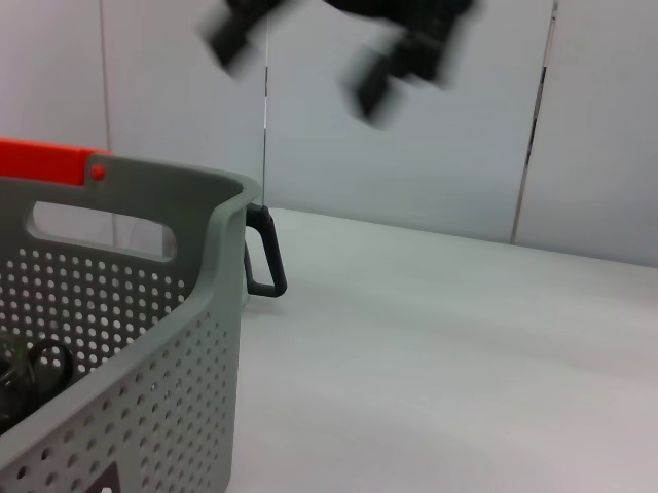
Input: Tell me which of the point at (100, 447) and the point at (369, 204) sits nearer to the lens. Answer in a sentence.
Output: Of the point at (100, 447) and the point at (369, 204), the lower depth value goes to the point at (100, 447).
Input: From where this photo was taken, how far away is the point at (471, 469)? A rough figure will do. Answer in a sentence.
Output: Relative to the camera, the point at (471, 469) sits at a depth of 0.43 m.
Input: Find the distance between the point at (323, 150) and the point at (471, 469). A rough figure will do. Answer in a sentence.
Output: The point at (471, 469) lies at a distance from the point at (323, 150) of about 0.61 m.
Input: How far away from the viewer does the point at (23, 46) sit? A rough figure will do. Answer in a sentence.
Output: From the lens, the point at (23, 46) is about 0.50 m away.
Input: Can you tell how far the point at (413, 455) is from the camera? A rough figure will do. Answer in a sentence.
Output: The estimated depth of the point at (413, 455) from the camera is 0.43 m.
